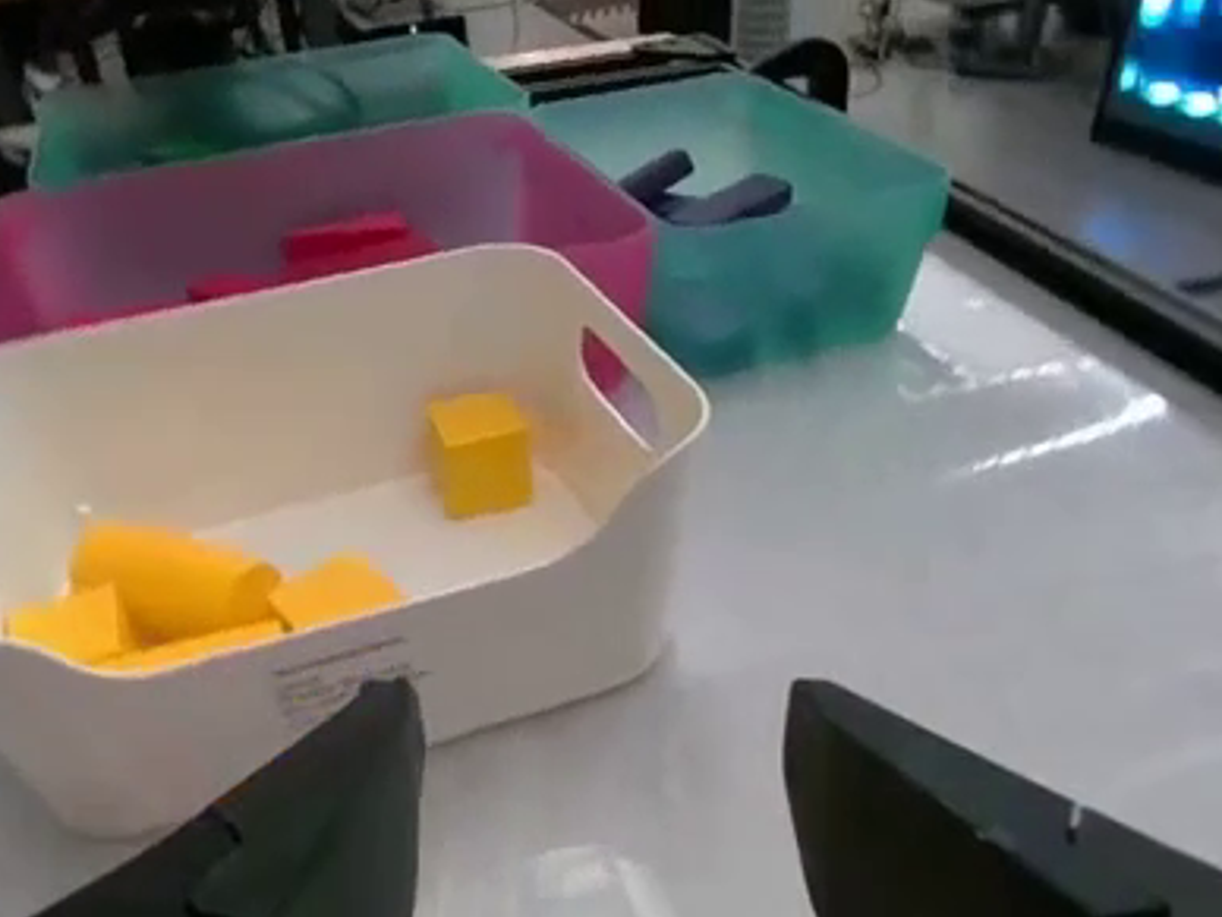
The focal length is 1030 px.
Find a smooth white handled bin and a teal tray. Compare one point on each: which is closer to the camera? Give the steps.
Smooth white handled bin: at (218, 420), depth ~ 34.2 cm
Teal tray: at (196, 115), depth ~ 63.5 cm
Comparison: 34.2 < 63.5
Answer: smooth white handled bin
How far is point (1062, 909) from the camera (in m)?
0.062
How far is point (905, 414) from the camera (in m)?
0.385
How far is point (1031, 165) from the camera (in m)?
2.417
